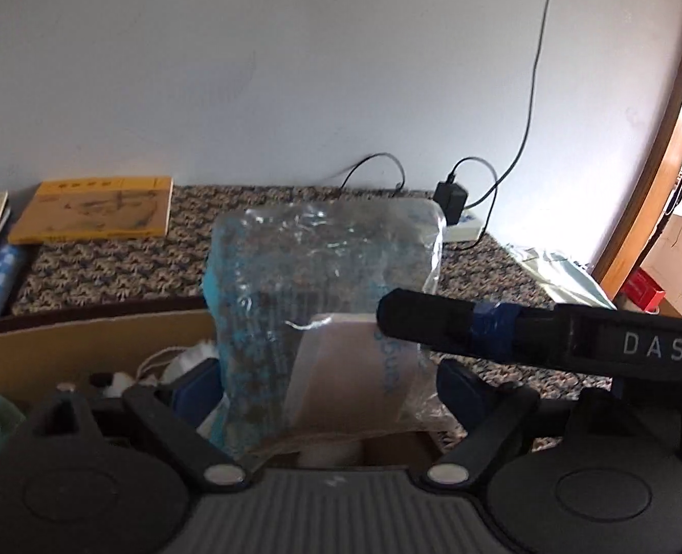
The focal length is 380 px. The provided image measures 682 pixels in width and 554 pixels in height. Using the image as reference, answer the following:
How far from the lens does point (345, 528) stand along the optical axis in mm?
48

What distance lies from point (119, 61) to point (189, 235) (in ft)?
1.025

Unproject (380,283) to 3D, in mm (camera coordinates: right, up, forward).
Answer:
(15, -2, 140)

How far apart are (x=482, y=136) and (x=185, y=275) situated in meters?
0.689

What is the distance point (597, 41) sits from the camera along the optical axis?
0.682 m

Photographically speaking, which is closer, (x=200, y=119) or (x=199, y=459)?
(x=199, y=459)

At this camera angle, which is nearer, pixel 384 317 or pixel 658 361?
pixel 658 361

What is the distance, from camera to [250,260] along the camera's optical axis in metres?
0.132

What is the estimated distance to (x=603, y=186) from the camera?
1049 mm

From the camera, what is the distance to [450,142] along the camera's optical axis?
76.1 cm

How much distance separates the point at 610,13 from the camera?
0.631 metres

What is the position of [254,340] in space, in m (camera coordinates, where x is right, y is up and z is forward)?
(-0.030, -0.022, 0.129)

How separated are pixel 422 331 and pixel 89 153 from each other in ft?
2.092

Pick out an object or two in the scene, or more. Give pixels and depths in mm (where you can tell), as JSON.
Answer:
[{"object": "clear plastic bag", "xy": [326, 268]}, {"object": "open cardboard box", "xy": [70, 335], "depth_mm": 211}, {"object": "yellow book", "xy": [95, 212], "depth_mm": 473}, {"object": "charger", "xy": [451, 199], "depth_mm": 575}, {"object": "white plush", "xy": [193, 358]}, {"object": "patterned tablecloth", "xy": [121, 268], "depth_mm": 411}]

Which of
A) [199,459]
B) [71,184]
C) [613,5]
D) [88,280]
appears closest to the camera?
[199,459]

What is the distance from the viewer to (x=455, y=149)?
2.542 ft

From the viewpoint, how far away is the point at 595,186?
103.2 centimetres

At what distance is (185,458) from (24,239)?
53.7 cm
